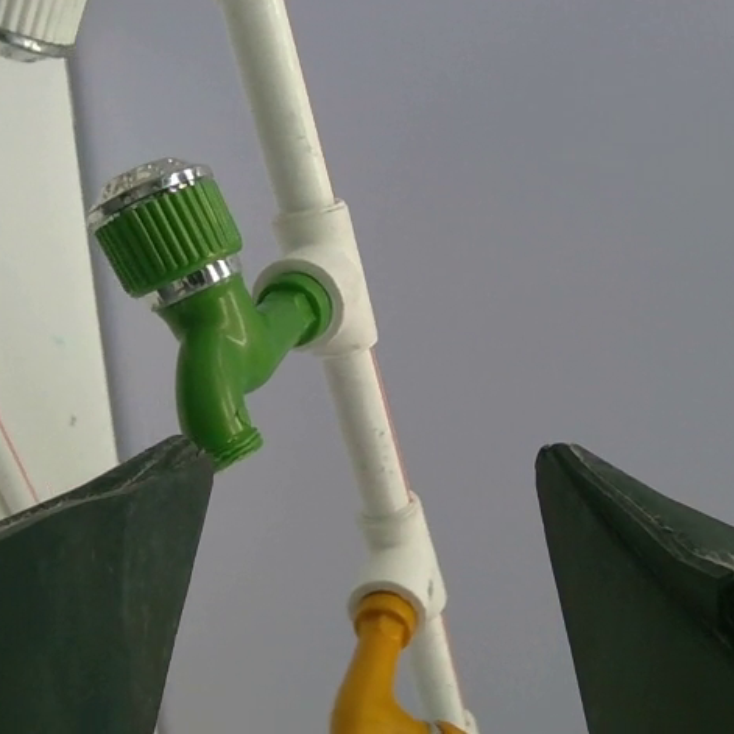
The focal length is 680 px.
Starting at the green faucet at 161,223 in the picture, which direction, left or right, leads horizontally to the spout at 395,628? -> Right
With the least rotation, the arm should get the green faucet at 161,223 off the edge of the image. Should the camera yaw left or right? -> Right
